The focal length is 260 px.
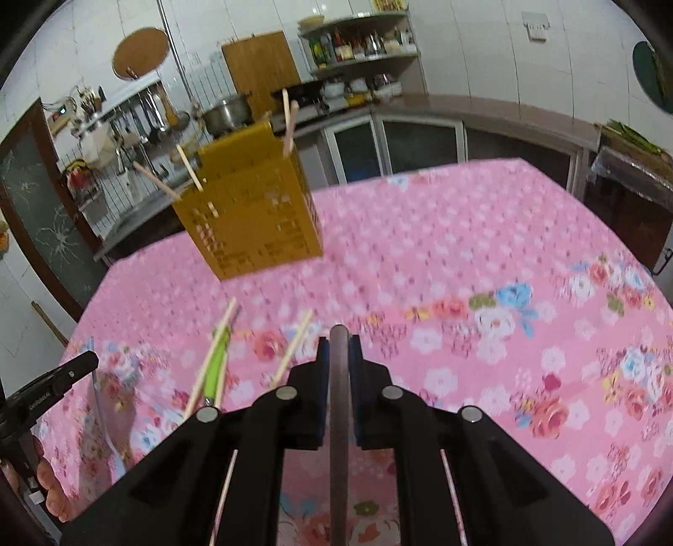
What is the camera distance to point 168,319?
30.1 centimetres

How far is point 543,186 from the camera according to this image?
32.0 cm

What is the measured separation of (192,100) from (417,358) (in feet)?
5.439

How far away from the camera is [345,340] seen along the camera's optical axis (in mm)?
123

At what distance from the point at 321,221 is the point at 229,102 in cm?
104.7

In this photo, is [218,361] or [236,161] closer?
[218,361]

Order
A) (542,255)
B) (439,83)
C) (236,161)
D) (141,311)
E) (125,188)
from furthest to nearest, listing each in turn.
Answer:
(439,83), (125,188), (141,311), (236,161), (542,255)

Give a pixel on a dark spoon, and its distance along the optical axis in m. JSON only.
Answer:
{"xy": [339, 441], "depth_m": 0.098}

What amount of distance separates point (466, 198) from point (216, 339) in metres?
0.373

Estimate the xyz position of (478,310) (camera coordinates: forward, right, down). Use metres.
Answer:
(0.206, 0.127, 0.031)

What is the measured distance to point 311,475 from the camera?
0.467 ft

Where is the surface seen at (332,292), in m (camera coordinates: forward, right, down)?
(0.268, -0.005, 0.017)

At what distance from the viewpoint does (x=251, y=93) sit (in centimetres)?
101.7

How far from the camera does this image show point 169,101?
3.253ft

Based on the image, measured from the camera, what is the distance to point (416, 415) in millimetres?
68

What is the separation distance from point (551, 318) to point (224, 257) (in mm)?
371

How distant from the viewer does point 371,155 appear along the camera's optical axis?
1.330 metres

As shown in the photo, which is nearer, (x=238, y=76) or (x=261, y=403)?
(x=261, y=403)
